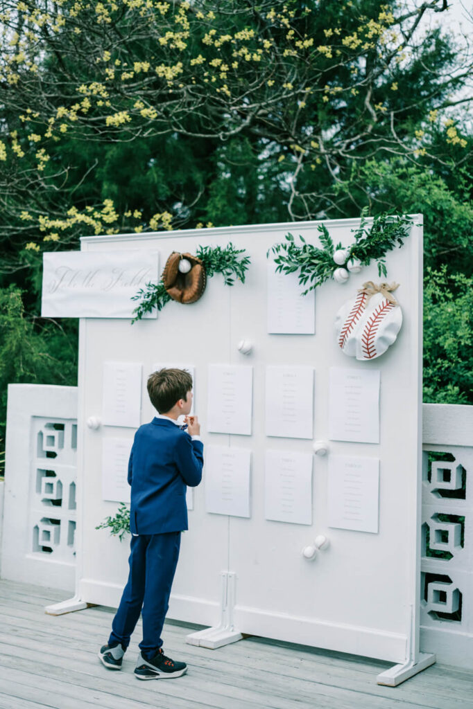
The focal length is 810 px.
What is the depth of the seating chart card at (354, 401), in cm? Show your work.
Endpoints: (354, 369), (354, 443)
Real size ≈ 35.2 cm
Apparent size = 443 − 369 = 74 px
Distance from the camera = focal length × real size / apparent size = 810 × 35.2 / 74 = 385.3 cm
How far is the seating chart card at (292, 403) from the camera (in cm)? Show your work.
Endpoints: (289, 366), (289, 438)
Real size ≈ 36.2 cm
Apparent size = 438 − 366 = 72 px
Distance from the camera = focal length × real size / apparent size = 810 × 36.2 / 72 = 407.3 cm
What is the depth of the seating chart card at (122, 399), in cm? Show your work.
Endpoints: (123, 363), (120, 427)
Real size ≈ 36.8 cm
Apparent size = √((123 − 120)² + (427 − 363)²) = 64 px
Distance from the camera = focal length × real size / apparent size = 810 × 36.8 / 64 = 465.7 cm
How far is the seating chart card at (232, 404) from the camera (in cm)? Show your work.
Endpoints: (230, 365), (229, 434)
Real size ≈ 36.6 cm
Apparent size = √((230 − 229)² + (434 − 365)²) = 69 px
Distance from the camera = focal length × real size / apparent size = 810 × 36.6 / 69 = 429.7 cm
